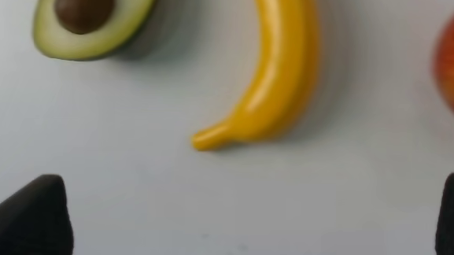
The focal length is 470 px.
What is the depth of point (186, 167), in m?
0.33
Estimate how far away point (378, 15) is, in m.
0.30
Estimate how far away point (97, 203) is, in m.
0.34
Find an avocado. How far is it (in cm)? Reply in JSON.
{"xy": [98, 7], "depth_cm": 29.6}
